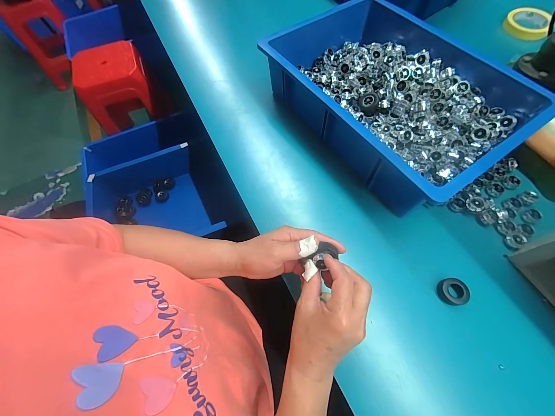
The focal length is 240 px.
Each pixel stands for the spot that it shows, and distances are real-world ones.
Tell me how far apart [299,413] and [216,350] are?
112 millimetres

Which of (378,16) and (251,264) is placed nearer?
(251,264)

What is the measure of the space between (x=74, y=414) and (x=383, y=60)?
0.692m

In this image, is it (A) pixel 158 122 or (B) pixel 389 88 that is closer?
(B) pixel 389 88

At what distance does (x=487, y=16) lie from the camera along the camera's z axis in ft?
2.410

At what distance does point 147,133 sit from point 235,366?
1.239 metres

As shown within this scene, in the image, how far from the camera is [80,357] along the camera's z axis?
16.9 cm

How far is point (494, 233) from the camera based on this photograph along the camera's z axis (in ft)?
1.324

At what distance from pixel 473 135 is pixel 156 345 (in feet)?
1.889

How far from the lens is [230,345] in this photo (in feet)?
1.073

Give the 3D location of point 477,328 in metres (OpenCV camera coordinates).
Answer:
(0.300, 0.180, 0.356)

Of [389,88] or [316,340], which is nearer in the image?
[316,340]

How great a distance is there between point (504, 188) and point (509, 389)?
0.325 meters

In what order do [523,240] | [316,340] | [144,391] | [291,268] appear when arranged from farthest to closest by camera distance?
[523,240]
[291,268]
[316,340]
[144,391]

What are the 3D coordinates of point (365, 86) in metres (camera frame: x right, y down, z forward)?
(0.193, -0.266, 0.521)

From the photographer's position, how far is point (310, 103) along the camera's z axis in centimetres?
44.7

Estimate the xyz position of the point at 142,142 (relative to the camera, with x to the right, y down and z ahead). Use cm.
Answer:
(-67.0, -32.6, 118.7)

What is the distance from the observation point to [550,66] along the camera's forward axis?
486 millimetres

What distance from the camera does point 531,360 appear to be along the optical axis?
32.9 centimetres

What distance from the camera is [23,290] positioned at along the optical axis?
0.174m

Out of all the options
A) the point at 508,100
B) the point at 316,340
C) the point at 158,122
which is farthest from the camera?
the point at 158,122

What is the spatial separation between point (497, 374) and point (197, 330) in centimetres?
40.3

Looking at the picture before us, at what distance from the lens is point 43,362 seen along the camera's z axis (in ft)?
0.506
